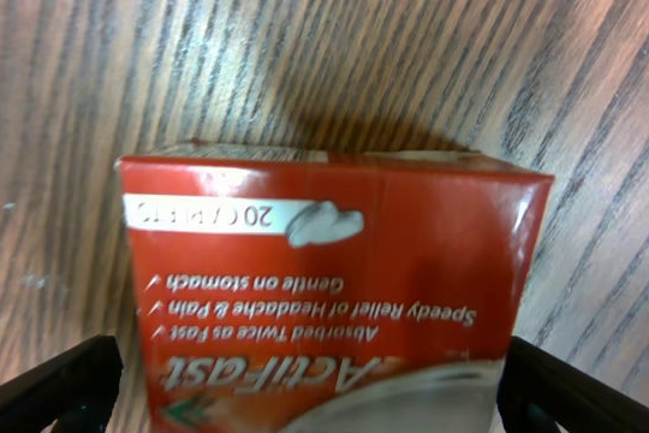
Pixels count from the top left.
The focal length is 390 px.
Can you tell me the distance from the gripper's fingers to the red packet?
A) 3.4 inches
B) 2.3 inches
C) 1.6 inches

C) 1.6 inches

